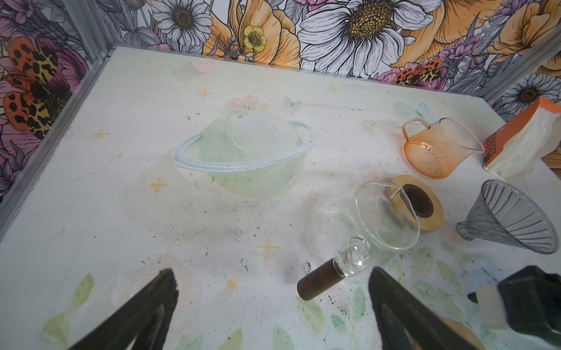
Counting only the direction the gripper points, the brown handle near (324, 277) is ahead of the jaw tips by 2.9 inches.
To bring the tool in line with the brown handle near (324, 277), nudge it right.
